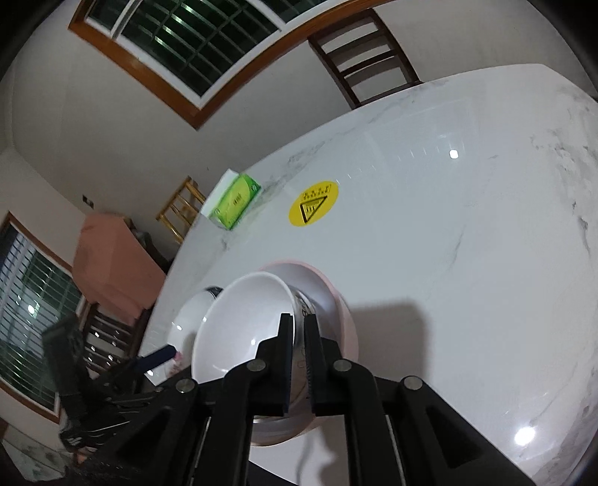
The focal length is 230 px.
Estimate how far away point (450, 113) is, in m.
0.26
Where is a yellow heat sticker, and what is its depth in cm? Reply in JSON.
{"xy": [318, 198], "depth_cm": 36.6}
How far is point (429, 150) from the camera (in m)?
0.26
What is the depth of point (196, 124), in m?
1.10
